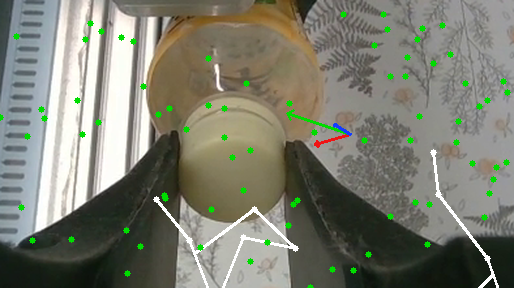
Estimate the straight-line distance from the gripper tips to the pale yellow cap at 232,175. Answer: 1.3 cm
